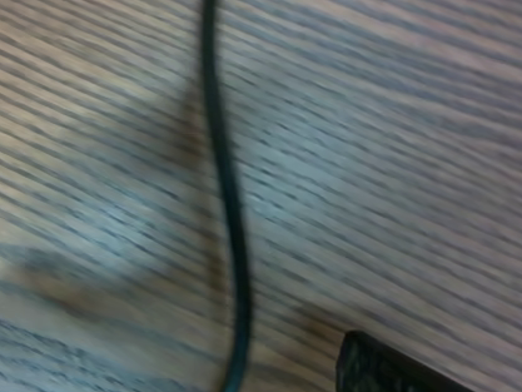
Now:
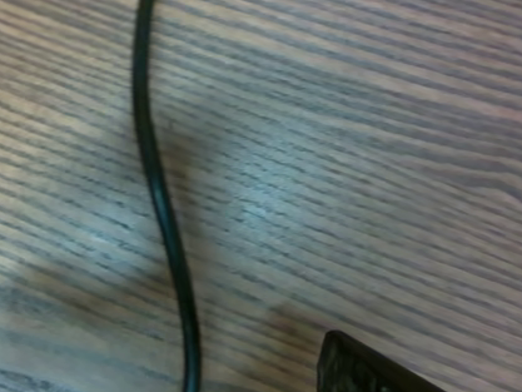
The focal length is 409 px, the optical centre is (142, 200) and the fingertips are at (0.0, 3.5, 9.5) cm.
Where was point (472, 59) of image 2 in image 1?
out of view
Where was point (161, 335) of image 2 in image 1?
[203, 311]
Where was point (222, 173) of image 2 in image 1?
[279, 146]
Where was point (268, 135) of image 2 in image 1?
[331, 109]
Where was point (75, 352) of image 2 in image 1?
[113, 322]
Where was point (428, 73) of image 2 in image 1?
[516, 51]
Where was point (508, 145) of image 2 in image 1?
out of view
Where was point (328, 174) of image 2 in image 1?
[393, 155]
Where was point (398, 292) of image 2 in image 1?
[460, 284]
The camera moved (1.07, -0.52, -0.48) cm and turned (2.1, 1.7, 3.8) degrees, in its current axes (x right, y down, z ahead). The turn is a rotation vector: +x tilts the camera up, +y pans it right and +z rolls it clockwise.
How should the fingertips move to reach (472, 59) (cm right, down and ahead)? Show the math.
Same point in image 1: out of view, so can't triangulate
Depth ≈ 11.5 cm
Right of the camera = (x − centre x) × depth ÷ focal length = (472 − 142) × 11.5 ÷ 409 = 9.3 cm
Down from the camera = (y − centre y) × depth ÷ focal length = (59 − 200) × 11.5 ÷ 409 = -4.0 cm
From the fingertips = (right, down, depth) − fingertips = (9.3, -4.0, 11.5) − (0.0, 3.5, 9.5) = (9.3, -7.5, 2.0) cm
If I closed now, would that point be between the fingertips? no
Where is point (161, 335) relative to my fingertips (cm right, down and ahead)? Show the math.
Same point in image 1: (203, 311)
Lens distortion: small
With the camera's turn undone = (203, 311) rotated by (-2.1, -1.7, -3.8) degrees = (199, 323)
Disparity in x = 199 − 161 = 38 px
Pixels from centre = 199 − 142 = 57 px
Depth = (focal length × move right − pixels from centre × move ahead) ÷ disparity = (409 × 1.07 − 57 × (-0.48)) ÷ 38 = (437.63 − (-27.36)) ÷ 38 = 464.99 ÷ 38 = 12.2 cm
Right of the camera = (x − centre x) × depth ÷ focal length = (161 − 142) × 12.2 ÷ 409 = 0.6 cm
Down from the camera = (y − centre y) × depth ÷ focal length = (335 − 200) × 12.2 ÷ 409 = 4.0 cm
From the fingertips = (right, down, depth) − fingertips = (0.6, 4.0, 12.2) − (0.0, 3.5, 9.5) = (0.6, 0.5, 2.7) cm
If I closed now, would that point be between the fingertips? no
